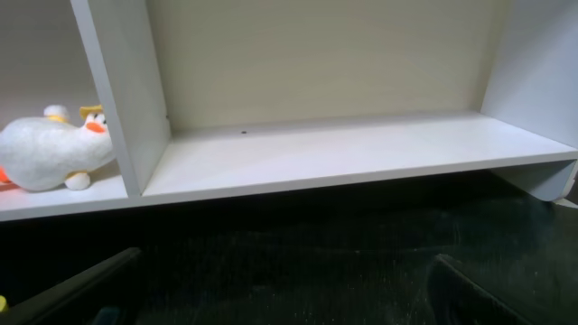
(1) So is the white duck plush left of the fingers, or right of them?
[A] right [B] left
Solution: [B]
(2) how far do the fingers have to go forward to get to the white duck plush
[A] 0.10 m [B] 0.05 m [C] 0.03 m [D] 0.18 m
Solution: [D]
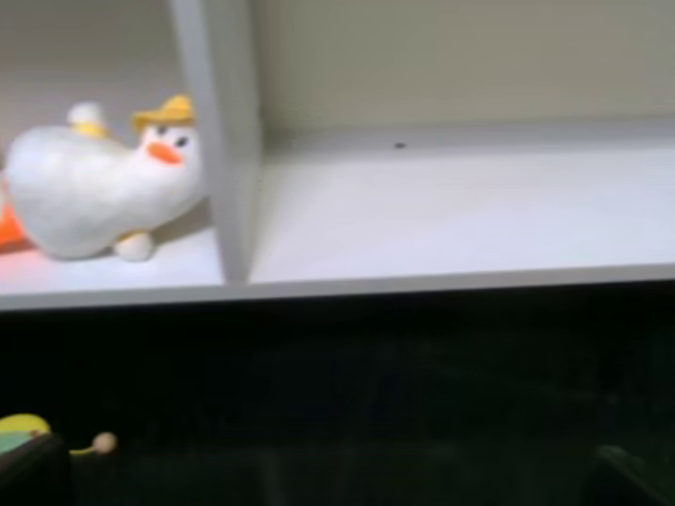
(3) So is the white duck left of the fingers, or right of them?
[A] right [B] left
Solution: [B]
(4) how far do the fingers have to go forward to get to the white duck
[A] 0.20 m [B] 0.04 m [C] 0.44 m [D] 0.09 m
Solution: [A]
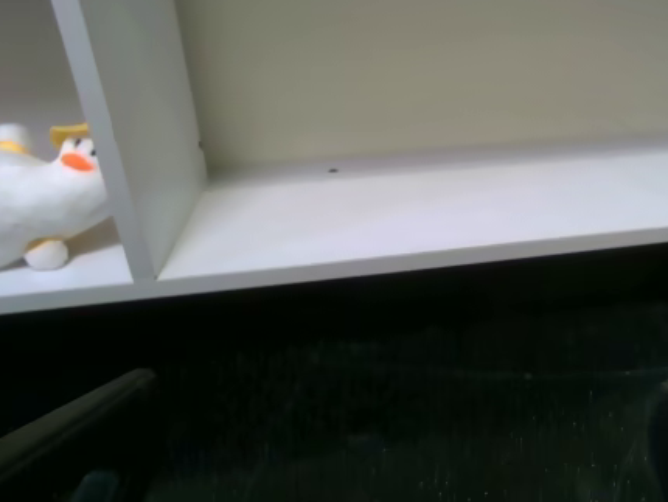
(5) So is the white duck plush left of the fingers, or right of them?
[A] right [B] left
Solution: [B]
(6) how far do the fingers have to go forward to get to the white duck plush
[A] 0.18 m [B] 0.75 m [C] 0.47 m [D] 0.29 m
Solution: [A]
